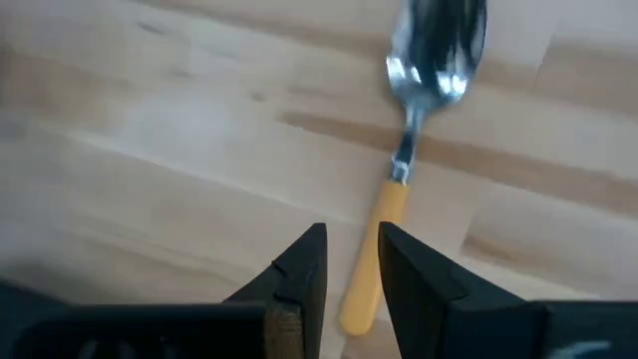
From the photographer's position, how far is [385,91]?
166mm

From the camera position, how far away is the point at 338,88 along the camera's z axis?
169 millimetres

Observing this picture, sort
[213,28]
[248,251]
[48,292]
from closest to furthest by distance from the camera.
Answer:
[213,28]
[248,251]
[48,292]

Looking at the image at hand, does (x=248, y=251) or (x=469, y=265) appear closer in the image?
(x=469, y=265)

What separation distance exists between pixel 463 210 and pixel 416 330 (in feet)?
0.364

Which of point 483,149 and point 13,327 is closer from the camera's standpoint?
point 483,149

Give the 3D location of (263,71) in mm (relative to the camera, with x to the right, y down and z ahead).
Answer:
(-33, -59, 174)

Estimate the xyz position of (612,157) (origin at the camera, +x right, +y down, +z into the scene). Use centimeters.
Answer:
(13.7, -1.1, 15.4)

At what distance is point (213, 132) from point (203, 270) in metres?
0.088

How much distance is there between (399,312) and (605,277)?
149 millimetres

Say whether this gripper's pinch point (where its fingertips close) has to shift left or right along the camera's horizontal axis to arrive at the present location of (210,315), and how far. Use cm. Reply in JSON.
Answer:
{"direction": "left", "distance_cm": 2.3}

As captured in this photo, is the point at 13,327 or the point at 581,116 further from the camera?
the point at 13,327

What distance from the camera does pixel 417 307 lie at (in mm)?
74

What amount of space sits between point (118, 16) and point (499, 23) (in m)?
0.203

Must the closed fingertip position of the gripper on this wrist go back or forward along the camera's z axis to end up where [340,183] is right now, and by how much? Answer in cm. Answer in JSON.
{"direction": "forward", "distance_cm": 7.0}

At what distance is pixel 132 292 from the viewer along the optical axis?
0.218 m

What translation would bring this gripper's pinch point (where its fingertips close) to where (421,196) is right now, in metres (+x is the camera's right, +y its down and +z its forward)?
(0.041, -0.010, 0.064)

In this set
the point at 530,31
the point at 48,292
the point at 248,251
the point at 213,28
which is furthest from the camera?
the point at 48,292

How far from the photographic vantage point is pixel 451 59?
148mm

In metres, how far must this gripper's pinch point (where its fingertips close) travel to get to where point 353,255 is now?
0.081

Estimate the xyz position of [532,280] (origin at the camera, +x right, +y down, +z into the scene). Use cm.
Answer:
(11.1, 5.3, 17.1)

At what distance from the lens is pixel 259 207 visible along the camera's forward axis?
0.623ft

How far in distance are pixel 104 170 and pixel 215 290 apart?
104 mm

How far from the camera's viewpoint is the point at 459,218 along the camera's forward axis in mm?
172

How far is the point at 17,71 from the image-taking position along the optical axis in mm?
200

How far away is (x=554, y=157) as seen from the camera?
0.518ft

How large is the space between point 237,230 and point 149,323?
0.542 ft
